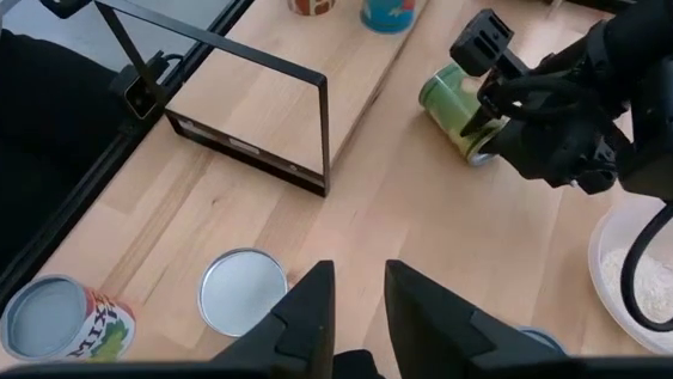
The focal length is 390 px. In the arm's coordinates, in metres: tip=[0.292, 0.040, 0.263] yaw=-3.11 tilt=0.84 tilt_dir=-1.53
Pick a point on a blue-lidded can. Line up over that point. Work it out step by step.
Blue-lidded can: pixel (392, 18)
Going straight down, the gripper lands at: (342, 370)
Error right in the picture ≈ 0.063 m
Error up in the picture ≈ 0.375 m
Picture right, in the arm's axes = (cos(yaw), sin(yaw)) = (cos(-3.11), sin(-3.11)) = (-1.000, -0.032)
Picture up, in the arm's axes = (-sin(yaw), cos(yaw)) = (0.032, -1.000)
Move = error right × picture right + error up × picture up = 0.063 × (-1.000, -0.032) + 0.375 × (0.032, -1.000) = (-0.051, -0.377) m
Goal = tip + move = (0.292, 0.040) + (-0.051, -0.377) = (0.241, -0.337) m
Length of the move = √((-0.051)² + (-0.377)²) = 0.380 m
Lined up before the move (within 0.02 m)? 0.380 ≥ 0.02, so no
